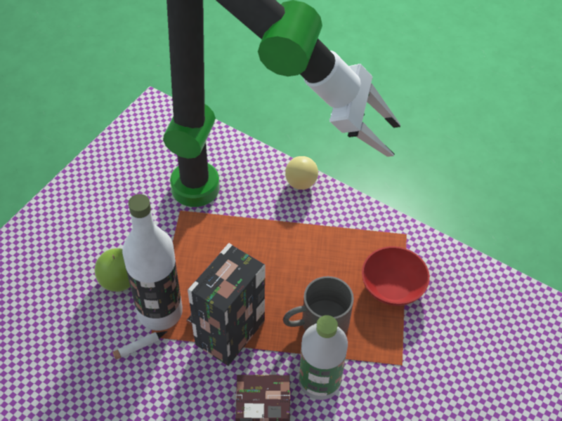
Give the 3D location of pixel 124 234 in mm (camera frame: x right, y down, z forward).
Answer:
(-280, 42, 1509)

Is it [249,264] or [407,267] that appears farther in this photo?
[407,267]

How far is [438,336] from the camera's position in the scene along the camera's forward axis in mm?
1398

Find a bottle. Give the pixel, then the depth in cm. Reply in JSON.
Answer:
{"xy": [151, 269], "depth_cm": 124.4}

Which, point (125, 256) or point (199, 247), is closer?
point (125, 256)

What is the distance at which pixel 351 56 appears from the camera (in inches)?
121.73

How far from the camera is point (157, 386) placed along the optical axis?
1.335 metres

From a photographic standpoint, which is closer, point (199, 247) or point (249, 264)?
point (249, 264)

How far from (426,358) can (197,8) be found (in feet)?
2.171

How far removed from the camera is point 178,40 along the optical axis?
124.4 centimetres

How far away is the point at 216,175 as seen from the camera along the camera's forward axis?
61.01 inches

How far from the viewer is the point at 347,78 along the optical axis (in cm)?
117.2

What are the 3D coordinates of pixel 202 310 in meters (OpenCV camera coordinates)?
(-0.117, 0.150, 1.260)

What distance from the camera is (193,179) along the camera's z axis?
1508 millimetres

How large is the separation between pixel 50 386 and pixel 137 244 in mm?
297

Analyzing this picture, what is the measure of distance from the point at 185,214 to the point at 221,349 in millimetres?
312

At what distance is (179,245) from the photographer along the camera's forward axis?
1.495 m

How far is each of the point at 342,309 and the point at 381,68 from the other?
1.795 m
